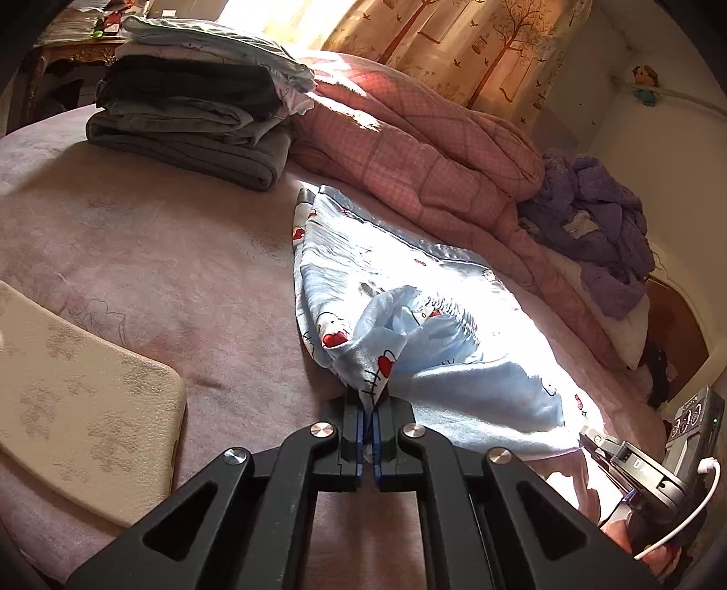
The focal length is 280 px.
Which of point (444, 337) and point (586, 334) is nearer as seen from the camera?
point (444, 337)

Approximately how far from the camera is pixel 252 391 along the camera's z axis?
0.115 metres

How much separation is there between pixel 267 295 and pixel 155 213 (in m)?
0.118

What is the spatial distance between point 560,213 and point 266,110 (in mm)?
688

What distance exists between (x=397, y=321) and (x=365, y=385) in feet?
0.175

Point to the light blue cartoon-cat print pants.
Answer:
[409,290]

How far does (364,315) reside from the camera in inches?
5.27

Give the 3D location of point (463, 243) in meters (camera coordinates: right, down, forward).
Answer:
(0.188, -0.110, 0.487)

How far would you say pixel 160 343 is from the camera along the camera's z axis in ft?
0.340

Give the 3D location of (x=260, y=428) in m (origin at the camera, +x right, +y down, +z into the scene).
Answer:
(-0.043, 0.053, 0.104)

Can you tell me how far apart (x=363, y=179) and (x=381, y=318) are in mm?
366

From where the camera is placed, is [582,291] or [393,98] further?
[582,291]

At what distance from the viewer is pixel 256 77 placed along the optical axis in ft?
0.714

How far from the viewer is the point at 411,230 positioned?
43.7 cm

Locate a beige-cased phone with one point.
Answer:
(77,400)

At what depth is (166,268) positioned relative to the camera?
13.5cm

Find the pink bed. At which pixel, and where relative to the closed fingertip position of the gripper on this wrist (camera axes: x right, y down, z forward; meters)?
(159, 253), offset (-0.126, -0.065, 0.009)

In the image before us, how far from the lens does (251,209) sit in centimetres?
24.0

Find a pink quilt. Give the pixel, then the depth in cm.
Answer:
[432, 150], 43.7 cm

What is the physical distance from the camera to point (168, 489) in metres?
0.063

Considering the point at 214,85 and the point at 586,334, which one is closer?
the point at 214,85
